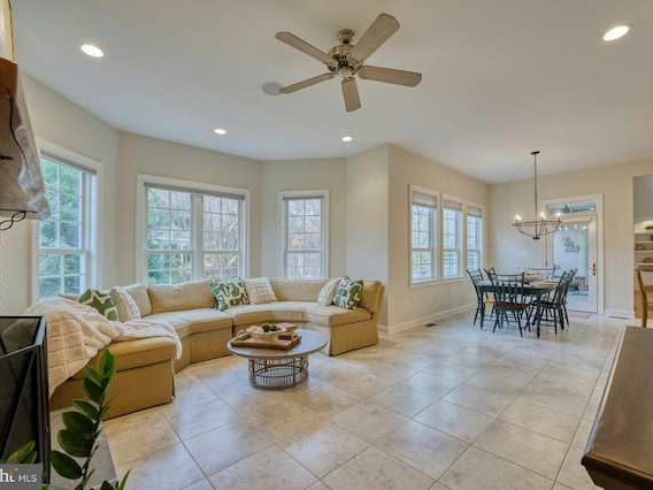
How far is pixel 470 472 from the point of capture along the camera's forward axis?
179 cm

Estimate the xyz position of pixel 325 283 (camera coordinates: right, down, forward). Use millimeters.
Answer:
(-3, 599, 4840)

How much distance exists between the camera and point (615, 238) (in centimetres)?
568

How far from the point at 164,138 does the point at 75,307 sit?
2.78 metres

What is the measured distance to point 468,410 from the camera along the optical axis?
2.48 metres

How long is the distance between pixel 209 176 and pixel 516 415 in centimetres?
483

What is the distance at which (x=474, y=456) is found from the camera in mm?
1933

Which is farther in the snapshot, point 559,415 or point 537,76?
point 537,76

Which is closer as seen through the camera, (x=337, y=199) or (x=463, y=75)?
(x=463, y=75)

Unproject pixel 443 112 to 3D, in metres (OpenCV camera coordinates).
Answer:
(1.37, -1.55, 3.64)

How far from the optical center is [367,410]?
250 centimetres

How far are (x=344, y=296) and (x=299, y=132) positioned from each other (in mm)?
2300

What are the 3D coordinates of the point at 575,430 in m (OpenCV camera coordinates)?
(1.75, 1.30, 2.17)

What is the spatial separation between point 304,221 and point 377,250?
4.76 feet

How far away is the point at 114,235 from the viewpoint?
4.07m

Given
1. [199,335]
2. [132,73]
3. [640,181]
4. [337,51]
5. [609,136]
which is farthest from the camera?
[640,181]

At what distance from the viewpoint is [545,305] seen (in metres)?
4.84

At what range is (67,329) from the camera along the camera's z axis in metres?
2.28

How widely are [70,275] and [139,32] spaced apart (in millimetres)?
2674

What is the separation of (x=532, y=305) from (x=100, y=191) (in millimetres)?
6286

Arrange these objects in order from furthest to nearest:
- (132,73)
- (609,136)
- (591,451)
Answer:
(609,136) → (132,73) → (591,451)

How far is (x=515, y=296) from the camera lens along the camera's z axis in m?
4.76

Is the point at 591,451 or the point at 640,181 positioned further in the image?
the point at 640,181
